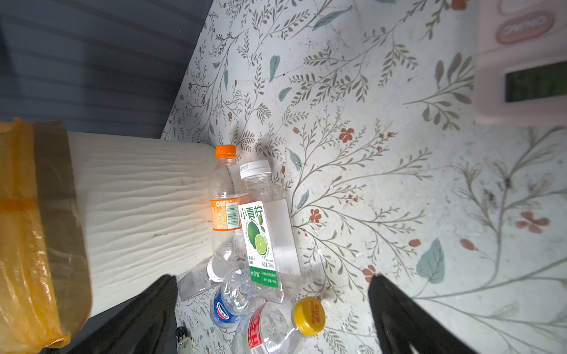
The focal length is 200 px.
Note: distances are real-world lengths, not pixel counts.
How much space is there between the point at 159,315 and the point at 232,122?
290mm

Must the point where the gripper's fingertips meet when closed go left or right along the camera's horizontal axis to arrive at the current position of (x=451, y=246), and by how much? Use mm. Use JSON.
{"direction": "right", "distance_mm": 130}

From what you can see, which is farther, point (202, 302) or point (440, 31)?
point (202, 302)

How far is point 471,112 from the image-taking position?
131 millimetres

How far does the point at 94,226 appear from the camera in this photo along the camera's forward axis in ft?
0.697

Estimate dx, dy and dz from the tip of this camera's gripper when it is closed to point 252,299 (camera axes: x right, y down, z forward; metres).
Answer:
(-0.026, 0.108, 0.170)

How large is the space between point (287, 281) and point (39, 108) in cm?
63.0

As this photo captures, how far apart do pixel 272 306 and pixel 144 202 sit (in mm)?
197

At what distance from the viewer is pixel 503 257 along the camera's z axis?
0.411 ft

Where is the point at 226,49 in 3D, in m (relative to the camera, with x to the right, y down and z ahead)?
(-0.079, -0.195, 0.336)

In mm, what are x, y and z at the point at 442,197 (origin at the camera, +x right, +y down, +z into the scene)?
(124, 17, 145)

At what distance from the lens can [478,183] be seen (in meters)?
0.131

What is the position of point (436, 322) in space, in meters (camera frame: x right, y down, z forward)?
(0.053, 0.046, 0.065)

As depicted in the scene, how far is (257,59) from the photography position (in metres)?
0.279

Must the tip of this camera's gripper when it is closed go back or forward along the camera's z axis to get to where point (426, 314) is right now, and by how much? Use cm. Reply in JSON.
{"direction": "back", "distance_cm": 2.6}

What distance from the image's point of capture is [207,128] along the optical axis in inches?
15.95

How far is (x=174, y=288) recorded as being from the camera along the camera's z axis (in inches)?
3.71

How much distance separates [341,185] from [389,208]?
0.155ft

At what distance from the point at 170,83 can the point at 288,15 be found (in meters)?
0.399

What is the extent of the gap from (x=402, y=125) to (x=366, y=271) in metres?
0.128

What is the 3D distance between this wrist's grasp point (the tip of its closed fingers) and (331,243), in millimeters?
138

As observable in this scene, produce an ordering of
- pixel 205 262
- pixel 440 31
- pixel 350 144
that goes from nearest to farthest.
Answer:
pixel 440 31 → pixel 350 144 → pixel 205 262

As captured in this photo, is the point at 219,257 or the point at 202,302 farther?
the point at 202,302

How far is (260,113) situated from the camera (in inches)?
11.21

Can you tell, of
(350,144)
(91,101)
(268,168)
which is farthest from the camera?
(91,101)

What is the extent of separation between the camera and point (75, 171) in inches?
8.47

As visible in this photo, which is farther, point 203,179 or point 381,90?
point 203,179
